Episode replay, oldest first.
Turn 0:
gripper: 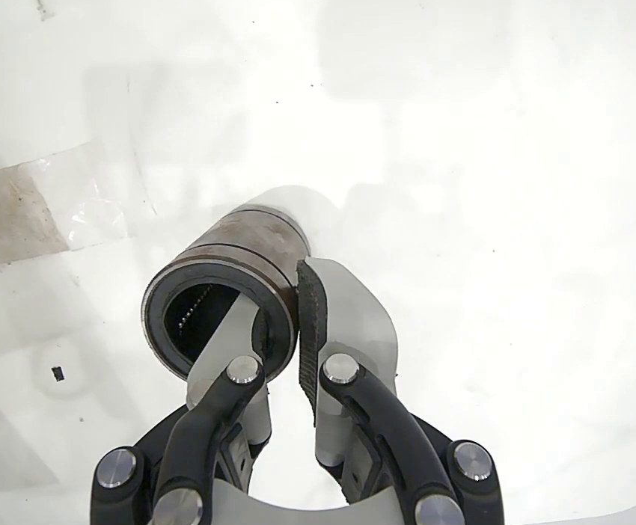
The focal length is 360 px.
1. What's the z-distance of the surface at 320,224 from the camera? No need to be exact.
18 cm
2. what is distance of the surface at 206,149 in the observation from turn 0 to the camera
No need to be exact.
17 cm
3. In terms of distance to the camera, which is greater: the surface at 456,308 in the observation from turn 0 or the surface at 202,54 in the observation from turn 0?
The surface at 456,308 in the observation from turn 0
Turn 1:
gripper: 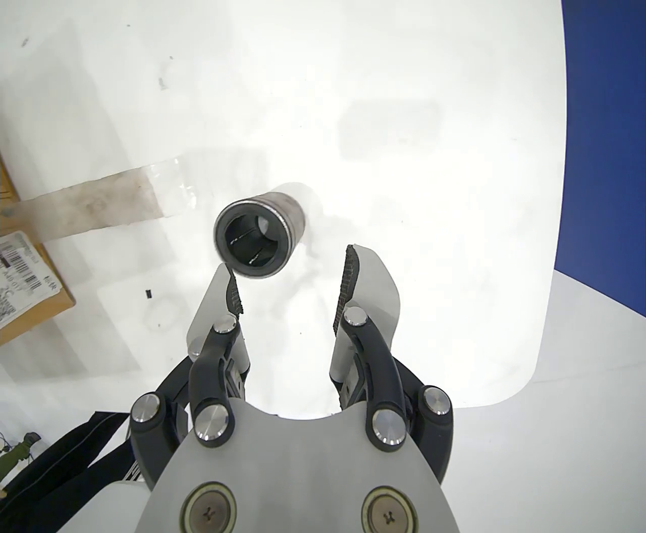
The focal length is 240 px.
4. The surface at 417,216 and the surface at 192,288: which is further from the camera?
The surface at 192,288
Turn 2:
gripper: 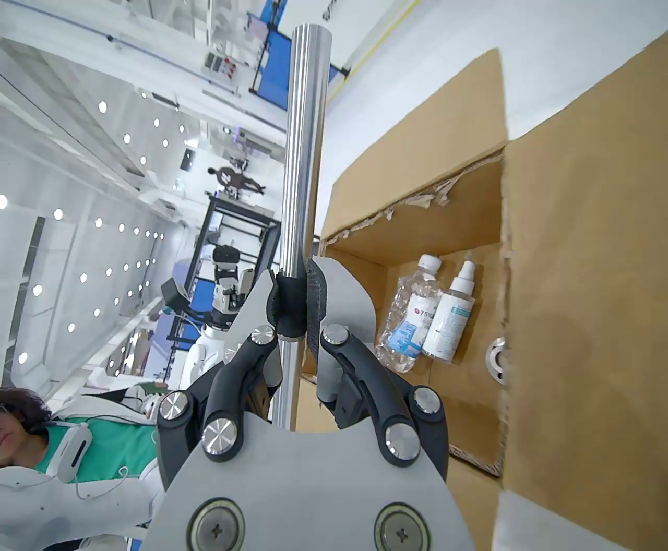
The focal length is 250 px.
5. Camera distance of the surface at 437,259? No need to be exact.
38 cm
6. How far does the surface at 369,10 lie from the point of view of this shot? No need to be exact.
238 cm
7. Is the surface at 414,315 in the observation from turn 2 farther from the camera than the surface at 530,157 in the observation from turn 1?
Yes
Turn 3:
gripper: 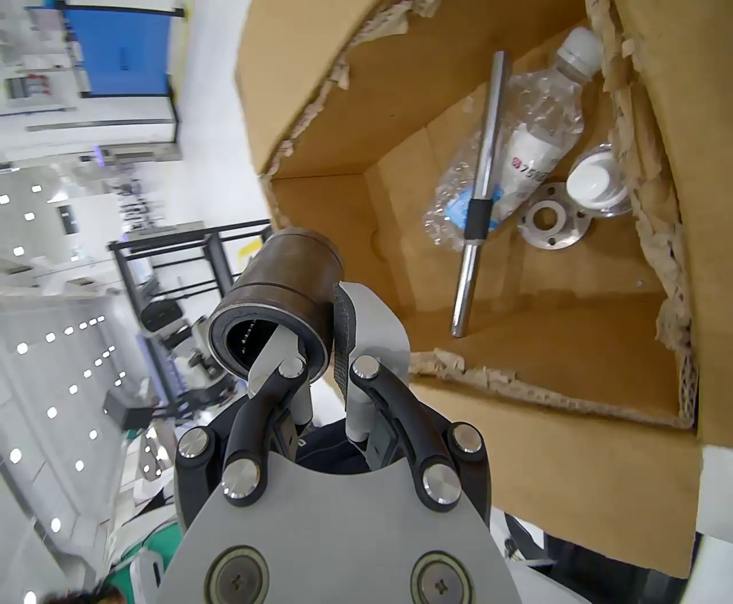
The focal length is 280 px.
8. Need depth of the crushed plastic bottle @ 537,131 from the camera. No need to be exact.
18 cm
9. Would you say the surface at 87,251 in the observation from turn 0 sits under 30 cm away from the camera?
Yes
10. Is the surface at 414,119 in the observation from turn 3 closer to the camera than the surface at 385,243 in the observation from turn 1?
No
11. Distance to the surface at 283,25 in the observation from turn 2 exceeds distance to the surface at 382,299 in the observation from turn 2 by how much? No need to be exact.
242 cm
